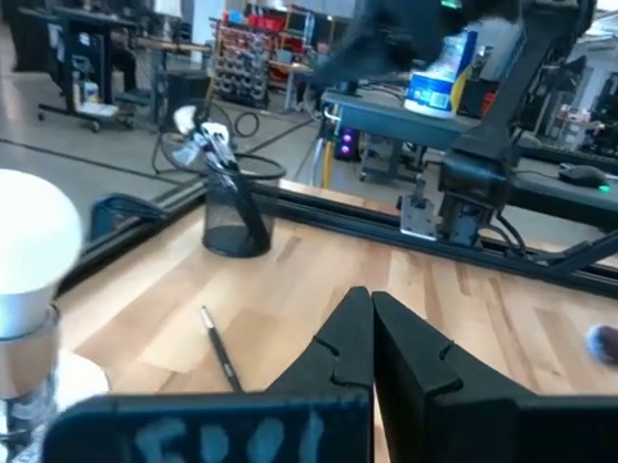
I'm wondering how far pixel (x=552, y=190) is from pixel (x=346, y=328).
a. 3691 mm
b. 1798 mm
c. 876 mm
c.

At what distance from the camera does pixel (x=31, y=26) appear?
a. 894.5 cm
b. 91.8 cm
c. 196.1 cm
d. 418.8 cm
d.

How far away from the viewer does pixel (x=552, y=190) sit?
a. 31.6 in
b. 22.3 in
a.

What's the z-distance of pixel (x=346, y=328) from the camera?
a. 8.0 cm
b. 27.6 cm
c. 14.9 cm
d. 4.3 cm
a.

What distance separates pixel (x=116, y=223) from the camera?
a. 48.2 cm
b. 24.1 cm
a.

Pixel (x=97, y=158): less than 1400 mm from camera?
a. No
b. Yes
a.

